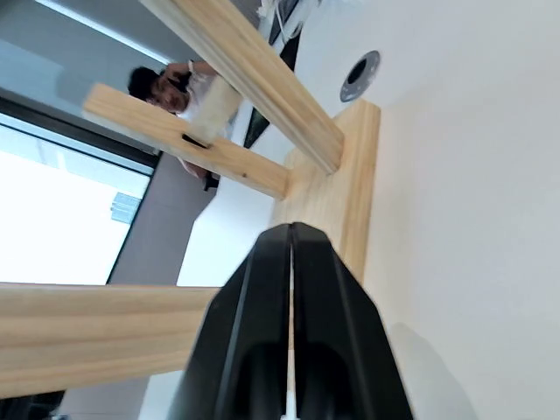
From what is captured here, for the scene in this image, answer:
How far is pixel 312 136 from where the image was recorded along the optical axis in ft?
0.694

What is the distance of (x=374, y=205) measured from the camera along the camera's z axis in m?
0.204

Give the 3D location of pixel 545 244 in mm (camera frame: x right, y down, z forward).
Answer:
(109, 10, 111)

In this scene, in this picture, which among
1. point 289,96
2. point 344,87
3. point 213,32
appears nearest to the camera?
point 213,32

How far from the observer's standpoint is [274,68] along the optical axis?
7.36 inches

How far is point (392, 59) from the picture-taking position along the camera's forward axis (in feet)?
0.826

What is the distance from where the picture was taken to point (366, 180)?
21.0 cm

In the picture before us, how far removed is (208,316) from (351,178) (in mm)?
169

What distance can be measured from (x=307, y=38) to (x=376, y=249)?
512 mm

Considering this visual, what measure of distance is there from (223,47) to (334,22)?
0.351m

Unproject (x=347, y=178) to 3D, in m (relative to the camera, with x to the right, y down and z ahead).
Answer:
(0.049, -0.034, 0.209)

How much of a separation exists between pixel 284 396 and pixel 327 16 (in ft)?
1.874

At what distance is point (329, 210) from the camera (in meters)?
0.217

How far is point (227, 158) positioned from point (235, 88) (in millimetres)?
90

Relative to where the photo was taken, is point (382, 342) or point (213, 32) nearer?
point (382, 342)

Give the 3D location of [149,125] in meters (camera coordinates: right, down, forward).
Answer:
(-0.124, -0.087, 0.242)

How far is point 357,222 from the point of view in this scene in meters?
0.197

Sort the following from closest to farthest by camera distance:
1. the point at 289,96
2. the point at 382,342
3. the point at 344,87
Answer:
1. the point at 382,342
2. the point at 289,96
3. the point at 344,87

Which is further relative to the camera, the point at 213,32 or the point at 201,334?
the point at 213,32

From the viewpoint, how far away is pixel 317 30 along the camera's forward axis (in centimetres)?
49.3

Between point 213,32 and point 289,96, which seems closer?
point 213,32

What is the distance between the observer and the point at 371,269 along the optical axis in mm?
184

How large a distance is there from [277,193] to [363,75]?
15.4 centimetres
